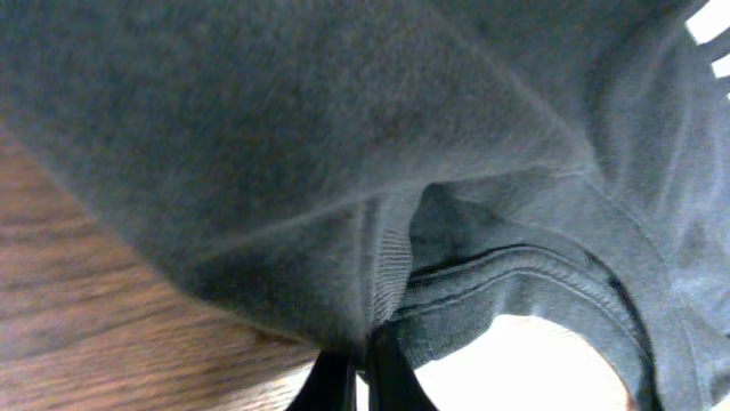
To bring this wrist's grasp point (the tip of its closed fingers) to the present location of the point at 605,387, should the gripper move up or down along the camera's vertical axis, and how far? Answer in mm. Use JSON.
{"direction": "down", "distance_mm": 48}

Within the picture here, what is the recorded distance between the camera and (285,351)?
9.4cm

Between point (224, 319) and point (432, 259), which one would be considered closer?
point (224, 319)

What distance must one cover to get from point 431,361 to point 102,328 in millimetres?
90

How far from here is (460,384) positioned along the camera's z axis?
0.125m

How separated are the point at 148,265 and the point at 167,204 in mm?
14

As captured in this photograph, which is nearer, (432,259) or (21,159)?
(21,159)

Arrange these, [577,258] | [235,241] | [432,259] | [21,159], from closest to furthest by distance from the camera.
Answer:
1. [21,159]
2. [235,241]
3. [432,259]
4. [577,258]

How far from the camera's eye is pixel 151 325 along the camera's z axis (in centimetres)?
7.9

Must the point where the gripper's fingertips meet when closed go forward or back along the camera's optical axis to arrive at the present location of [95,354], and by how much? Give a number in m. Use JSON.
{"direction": "back", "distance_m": 0.021}

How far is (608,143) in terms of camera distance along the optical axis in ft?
0.454

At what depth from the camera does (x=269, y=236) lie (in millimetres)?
93

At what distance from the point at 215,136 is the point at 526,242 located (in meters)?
0.106

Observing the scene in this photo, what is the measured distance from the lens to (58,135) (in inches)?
2.81

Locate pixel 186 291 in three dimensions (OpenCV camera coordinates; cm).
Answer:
(-4.0, 1.9, 8.3)

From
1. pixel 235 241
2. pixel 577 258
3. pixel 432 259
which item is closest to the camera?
pixel 235 241

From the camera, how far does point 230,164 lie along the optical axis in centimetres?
8.7

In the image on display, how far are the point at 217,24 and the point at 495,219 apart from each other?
100 mm

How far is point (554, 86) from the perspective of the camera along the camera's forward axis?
12.6cm

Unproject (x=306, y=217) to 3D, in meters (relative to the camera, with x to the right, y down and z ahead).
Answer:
(-0.015, 0.003, 0.095)

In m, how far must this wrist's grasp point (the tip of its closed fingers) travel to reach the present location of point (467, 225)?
0.052

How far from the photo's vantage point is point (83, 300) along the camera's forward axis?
0.238 feet

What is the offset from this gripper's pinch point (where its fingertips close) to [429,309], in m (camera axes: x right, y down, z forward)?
(0.021, -0.001, 0.021)

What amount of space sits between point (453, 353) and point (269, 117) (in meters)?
0.093

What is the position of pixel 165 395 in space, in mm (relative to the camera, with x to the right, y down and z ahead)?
(-44, 42, 81)

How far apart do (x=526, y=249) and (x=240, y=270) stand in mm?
96
